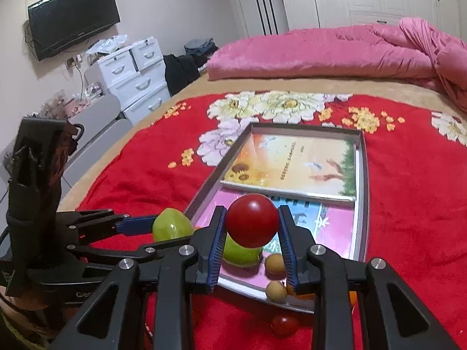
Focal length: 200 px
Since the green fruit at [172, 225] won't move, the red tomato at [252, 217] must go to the left in the image to meet it.
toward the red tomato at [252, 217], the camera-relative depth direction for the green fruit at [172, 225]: closer
